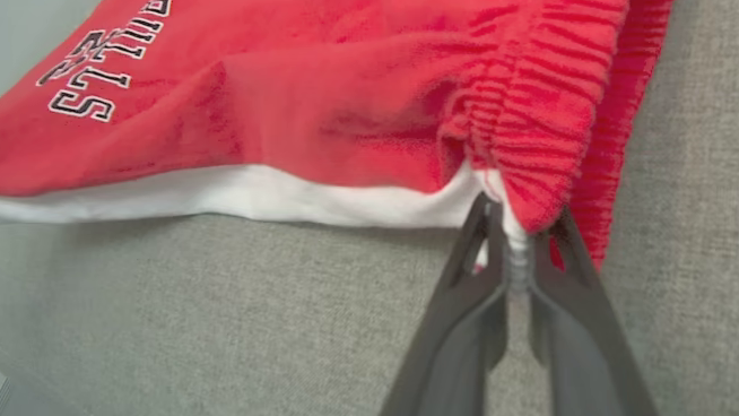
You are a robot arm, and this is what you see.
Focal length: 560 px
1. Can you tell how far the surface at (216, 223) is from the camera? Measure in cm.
Close to 21.3 cm.
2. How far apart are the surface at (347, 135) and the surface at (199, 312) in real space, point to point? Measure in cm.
approx 9.7 cm
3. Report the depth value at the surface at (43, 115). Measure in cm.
About 24.3 cm from the camera.
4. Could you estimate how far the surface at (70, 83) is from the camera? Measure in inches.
It's about 9.5 in away.
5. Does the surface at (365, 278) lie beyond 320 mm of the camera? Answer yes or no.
no
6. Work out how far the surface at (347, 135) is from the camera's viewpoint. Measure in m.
0.143 m.
